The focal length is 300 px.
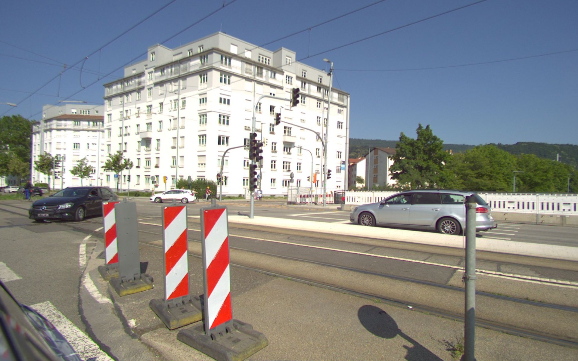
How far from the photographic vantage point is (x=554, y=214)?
14517 mm

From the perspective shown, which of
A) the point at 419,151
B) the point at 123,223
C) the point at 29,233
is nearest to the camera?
the point at 29,233

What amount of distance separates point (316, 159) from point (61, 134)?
6279 centimetres

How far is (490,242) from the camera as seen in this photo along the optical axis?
7.78 metres

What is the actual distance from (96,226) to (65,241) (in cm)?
323

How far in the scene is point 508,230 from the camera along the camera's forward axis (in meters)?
11.6

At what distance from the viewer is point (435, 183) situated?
40.4 metres

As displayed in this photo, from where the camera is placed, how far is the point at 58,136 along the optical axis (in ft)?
238

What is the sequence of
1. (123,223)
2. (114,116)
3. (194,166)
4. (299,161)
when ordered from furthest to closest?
(114,116) → (299,161) → (194,166) → (123,223)

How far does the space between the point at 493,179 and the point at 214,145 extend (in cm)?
4315

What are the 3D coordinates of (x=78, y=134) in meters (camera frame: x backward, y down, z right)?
(-72.76, -10.59, -50.00)

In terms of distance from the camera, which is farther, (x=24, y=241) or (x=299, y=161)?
(x=299, y=161)

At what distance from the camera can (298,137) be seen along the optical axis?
167ft

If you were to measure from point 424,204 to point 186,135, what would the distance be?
39.3m

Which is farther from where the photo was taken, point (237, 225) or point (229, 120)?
point (229, 120)

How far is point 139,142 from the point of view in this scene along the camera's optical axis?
50.8m

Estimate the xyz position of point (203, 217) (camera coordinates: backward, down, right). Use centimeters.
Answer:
(-1401, 173, -380)

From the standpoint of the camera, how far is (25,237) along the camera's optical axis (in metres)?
8.63

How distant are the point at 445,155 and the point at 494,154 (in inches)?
726

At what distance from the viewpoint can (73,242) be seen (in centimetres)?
789

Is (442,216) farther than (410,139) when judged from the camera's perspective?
No

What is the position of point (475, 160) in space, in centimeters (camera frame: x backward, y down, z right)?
(-5100, -314, 3235)

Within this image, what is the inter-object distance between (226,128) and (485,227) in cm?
3752
